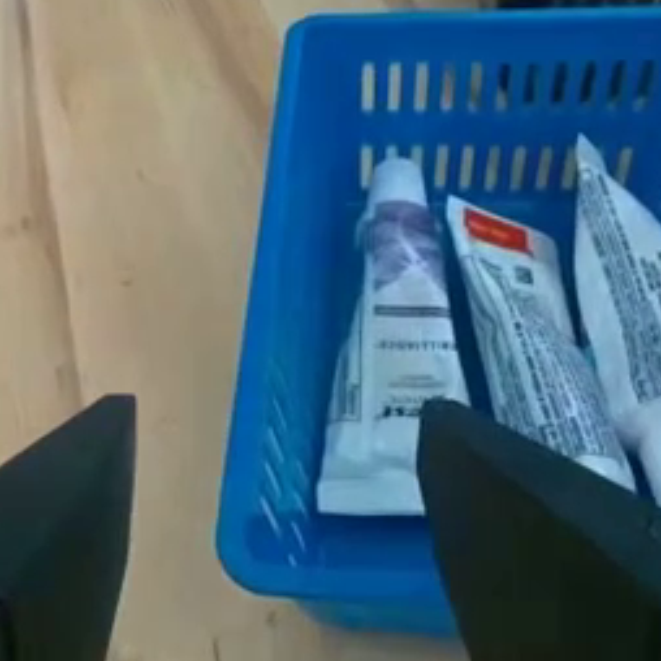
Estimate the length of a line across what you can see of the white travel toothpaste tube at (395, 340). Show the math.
Actual span: about 2.5 cm
Opposite edges: (349, 333), (457, 351)
Span in pixels = sqrt((457 - 349)^2 + (351 - 333)^2) = 109 px
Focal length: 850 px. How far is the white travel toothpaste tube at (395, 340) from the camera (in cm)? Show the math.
Distance from the camera = focal length * actual span / span in pixels = 850 * 2.5 / 109 = 19.5 cm
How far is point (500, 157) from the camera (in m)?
0.237
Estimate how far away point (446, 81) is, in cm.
22.7
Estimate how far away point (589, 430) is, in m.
0.174
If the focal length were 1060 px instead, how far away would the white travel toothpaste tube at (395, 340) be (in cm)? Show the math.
Distance from the camera = focal length * actual span / span in pixels = 1060 * 2.5 / 109 = 24.3 cm
